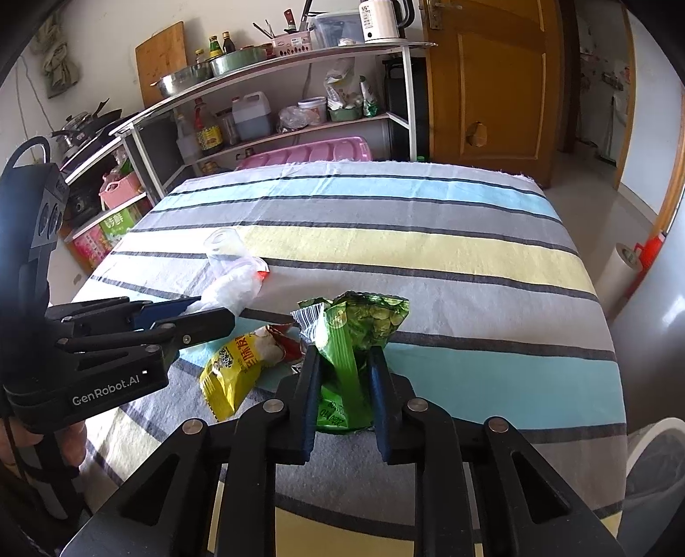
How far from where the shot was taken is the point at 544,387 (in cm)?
10.6

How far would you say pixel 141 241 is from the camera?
0.29 meters

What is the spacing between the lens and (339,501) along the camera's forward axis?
0.291 ft

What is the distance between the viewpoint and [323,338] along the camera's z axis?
0.357ft

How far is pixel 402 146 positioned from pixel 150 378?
4.117 feet

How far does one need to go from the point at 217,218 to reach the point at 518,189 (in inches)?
13.89

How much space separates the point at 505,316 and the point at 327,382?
11.5 centimetres

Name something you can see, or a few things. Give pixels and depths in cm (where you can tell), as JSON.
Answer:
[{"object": "liner", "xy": [660, 465]}, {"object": "pink tray", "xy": [310, 151], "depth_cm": 96.4}, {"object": "metal shelf rack", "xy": [276, 63], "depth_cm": 64.6}, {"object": "green snack packet", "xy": [353, 340], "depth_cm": 11.2}]

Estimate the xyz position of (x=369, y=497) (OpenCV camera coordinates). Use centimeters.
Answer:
(1.2, 9.7, 8.8)

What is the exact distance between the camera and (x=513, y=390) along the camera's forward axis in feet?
0.36

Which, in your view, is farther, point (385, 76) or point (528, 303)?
point (385, 76)

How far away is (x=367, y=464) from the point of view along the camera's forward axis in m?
0.10

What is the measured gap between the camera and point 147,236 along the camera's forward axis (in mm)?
302

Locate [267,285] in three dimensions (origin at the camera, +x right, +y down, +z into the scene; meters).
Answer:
(-0.055, 0.005, 0.193)

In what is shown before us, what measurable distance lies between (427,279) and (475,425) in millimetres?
116

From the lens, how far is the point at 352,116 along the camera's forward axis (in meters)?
1.01

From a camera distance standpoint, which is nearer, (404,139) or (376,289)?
(376,289)

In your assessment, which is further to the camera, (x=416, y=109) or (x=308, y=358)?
(x=416, y=109)
